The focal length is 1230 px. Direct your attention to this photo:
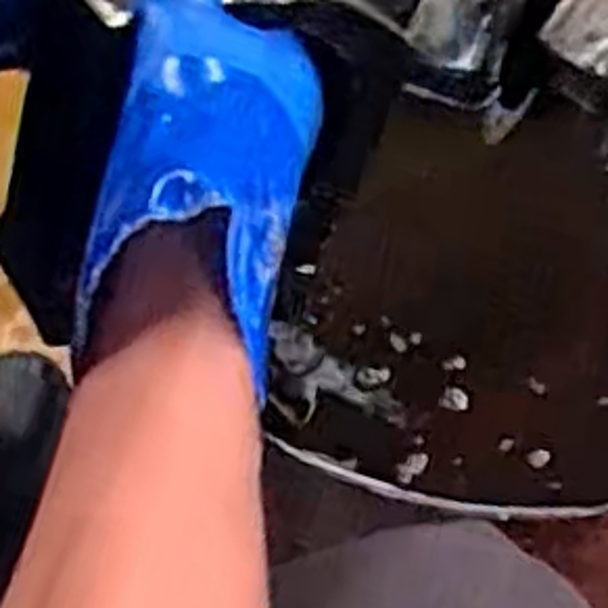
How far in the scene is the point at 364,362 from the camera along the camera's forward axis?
69.7cm

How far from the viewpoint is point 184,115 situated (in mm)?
445

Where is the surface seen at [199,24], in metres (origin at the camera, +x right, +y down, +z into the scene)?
(-0.039, -0.104, 0.473)

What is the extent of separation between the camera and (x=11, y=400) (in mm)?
1010

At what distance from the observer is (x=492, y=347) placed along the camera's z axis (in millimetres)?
700

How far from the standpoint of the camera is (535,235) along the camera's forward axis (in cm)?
74.1

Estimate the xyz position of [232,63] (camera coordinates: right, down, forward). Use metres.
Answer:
(-0.026, -0.088, 0.467)

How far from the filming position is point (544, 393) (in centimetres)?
67.3

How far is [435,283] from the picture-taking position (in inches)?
28.43

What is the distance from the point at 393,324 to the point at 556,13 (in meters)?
0.22

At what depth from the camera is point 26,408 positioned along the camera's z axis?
100.7 centimetres

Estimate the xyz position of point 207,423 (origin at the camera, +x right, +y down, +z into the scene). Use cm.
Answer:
(-3.0, 3.7, 38.5)

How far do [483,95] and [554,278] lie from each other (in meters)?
0.15

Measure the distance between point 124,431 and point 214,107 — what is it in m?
0.13

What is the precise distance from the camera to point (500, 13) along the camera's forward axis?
2.550 feet
